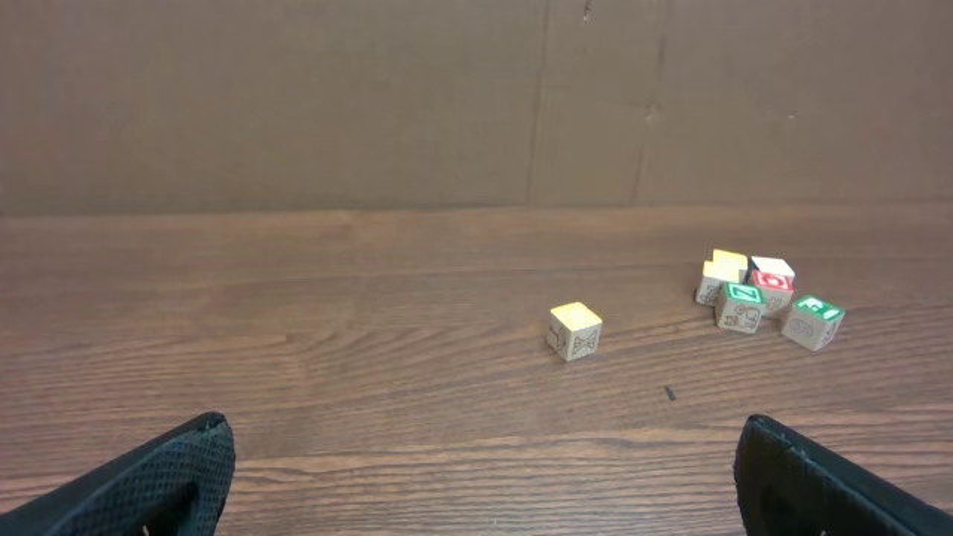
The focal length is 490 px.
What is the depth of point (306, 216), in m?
0.58
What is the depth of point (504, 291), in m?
0.45
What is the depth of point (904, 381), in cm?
35.9
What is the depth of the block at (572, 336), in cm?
37.8
